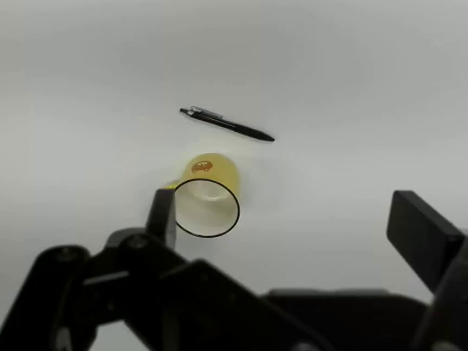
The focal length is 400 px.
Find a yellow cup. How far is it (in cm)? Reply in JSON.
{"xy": [206, 196], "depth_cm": 61.9}
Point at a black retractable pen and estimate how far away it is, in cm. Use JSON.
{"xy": [197, 113], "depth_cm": 56.0}
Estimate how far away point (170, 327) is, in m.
0.10
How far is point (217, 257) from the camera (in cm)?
68.8
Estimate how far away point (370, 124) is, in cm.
54.2
